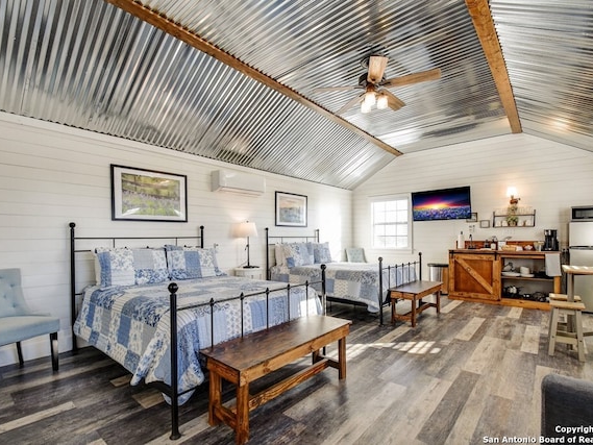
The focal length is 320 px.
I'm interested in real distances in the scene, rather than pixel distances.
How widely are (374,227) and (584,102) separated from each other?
4739 mm

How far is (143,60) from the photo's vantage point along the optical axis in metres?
3.28

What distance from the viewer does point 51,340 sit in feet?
10.2

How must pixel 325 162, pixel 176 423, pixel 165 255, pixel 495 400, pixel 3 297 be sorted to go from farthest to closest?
pixel 325 162 > pixel 165 255 > pixel 3 297 > pixel 495 400 > pixel 176 423

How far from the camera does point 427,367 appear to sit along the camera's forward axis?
3.21 metres

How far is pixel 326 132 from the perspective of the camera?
228 inches

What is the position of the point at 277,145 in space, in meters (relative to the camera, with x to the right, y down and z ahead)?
(-0.33, -1.34, 5.55)

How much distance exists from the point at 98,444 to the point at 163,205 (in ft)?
10.1

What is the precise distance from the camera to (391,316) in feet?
16.0

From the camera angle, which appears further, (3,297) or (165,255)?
(165,255)

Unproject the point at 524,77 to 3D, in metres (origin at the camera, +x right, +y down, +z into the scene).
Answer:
(2.65, -1.68, 3.75)

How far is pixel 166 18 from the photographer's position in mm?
2821

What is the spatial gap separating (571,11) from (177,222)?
15.6 feet

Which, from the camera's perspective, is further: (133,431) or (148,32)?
(148,32)

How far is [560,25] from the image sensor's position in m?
2.60

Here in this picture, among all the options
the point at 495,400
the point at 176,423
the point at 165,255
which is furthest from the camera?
the point at 165,255

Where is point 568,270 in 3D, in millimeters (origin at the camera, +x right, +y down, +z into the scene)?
(2987, 527, 3558)

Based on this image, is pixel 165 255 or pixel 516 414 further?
pixel 165 255

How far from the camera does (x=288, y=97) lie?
453 centimetres

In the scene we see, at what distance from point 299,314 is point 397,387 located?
1.13m

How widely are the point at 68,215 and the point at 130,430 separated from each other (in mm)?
2646

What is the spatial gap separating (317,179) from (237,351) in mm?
5331

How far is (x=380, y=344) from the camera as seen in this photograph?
3.87 m
